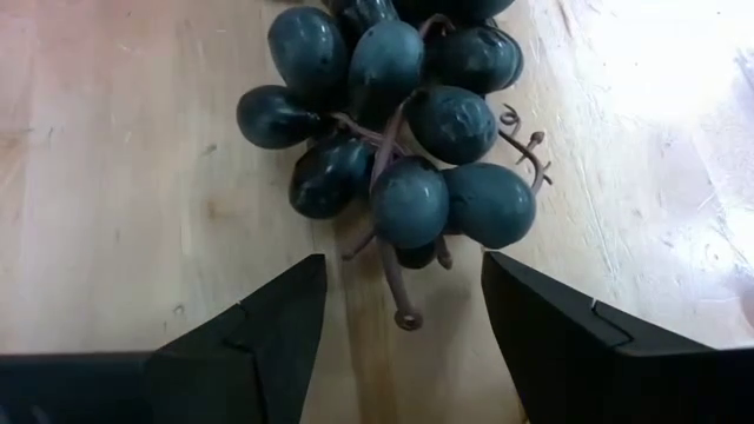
Input: From the wrist camera's point of view, how high or low is the thin stem at [409, 319] relative to the gripper's aim? (in mm) A rough figure will do.
Output: down by 12 millimetres
